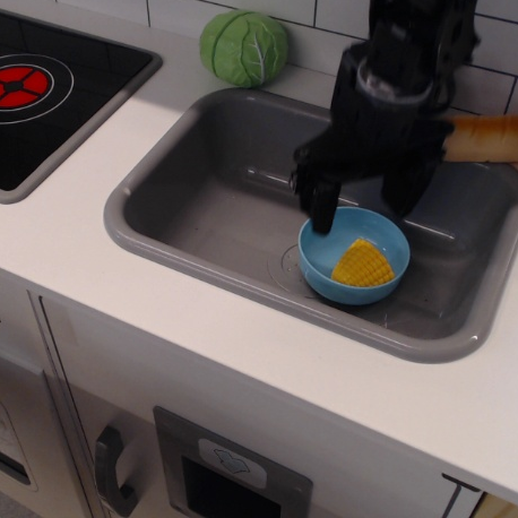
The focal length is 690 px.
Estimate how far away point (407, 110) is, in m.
0.370
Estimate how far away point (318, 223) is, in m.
0.420
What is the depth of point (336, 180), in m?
0.402
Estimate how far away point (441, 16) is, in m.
0.311
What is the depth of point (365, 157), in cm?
39.0
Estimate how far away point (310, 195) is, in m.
0.409
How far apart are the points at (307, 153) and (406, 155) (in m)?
0.070
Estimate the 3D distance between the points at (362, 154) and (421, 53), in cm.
7.1
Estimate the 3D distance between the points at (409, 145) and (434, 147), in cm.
3.2
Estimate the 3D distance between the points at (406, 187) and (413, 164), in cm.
1.9
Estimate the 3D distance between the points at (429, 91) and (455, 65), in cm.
1.8
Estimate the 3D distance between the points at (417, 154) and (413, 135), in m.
0.018
